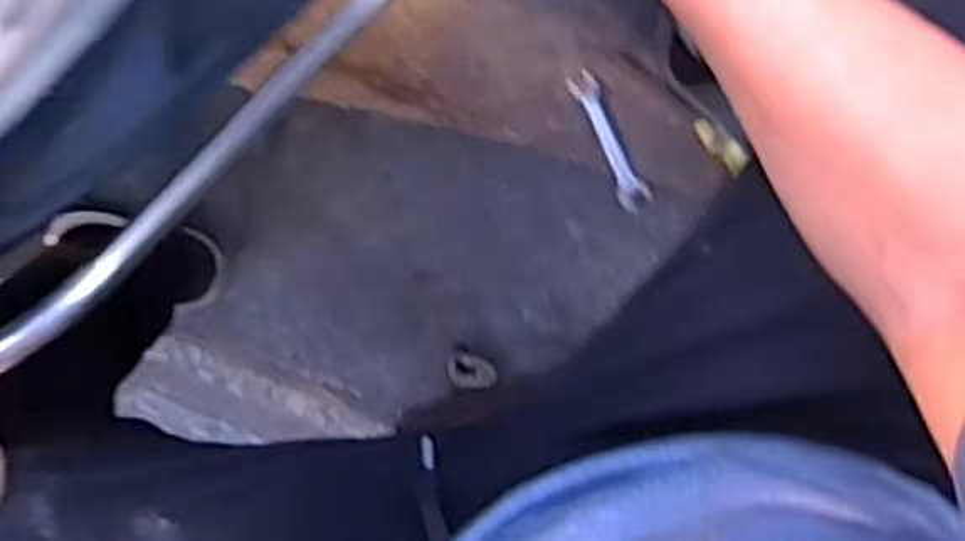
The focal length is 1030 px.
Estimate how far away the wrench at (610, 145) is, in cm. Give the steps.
Opposite edges: (577, 74), (640, 207)
Physical size across the line of sight: about 13.9 cm
Size in pixels = sqrt((640 - 577)^2 + (207 - 74)^2) = 147 px
Depth = focal length * physical size / size in pixels = 1030 * 13.9 / 147 = 97.4 cm
